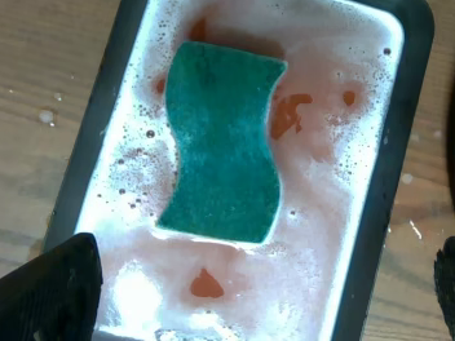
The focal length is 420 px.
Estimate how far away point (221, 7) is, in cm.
28.2
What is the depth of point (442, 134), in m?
0.30
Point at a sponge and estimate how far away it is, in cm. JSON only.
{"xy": [224, 145], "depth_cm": 26.7}
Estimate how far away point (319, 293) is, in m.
0.28
